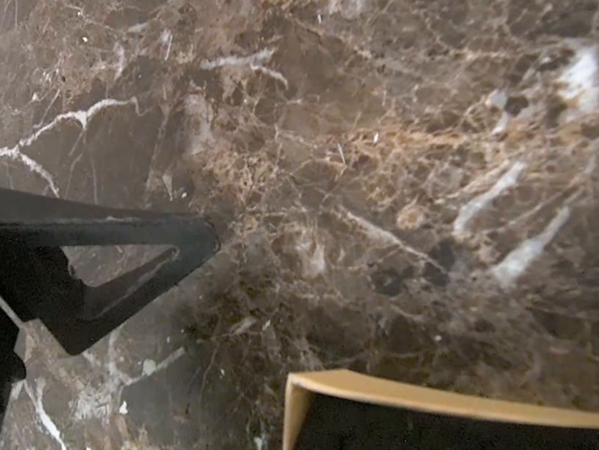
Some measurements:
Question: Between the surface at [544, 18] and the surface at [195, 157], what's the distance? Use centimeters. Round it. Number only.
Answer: 14

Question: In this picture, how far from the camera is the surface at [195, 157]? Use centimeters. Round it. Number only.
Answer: 22

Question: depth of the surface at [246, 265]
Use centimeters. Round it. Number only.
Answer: 18

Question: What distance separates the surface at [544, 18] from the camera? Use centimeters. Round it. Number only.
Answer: 13

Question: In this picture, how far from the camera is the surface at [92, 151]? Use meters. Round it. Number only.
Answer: 0.28

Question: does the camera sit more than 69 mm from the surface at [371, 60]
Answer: yes

